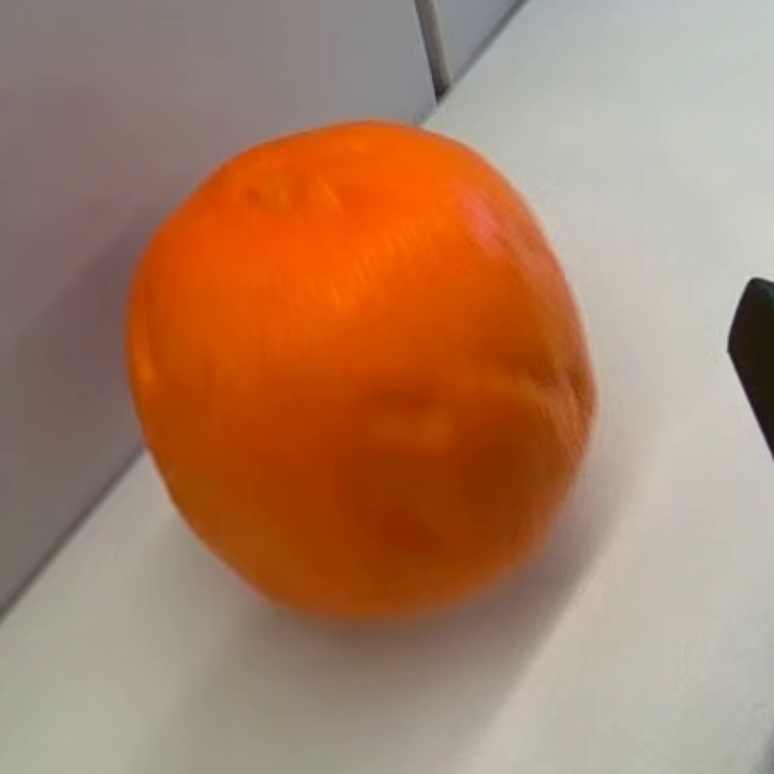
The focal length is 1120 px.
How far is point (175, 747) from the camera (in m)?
0.201
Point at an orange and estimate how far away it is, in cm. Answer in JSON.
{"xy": [360, 377], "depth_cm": 15.4}
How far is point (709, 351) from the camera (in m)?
0.216
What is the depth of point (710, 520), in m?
0.196
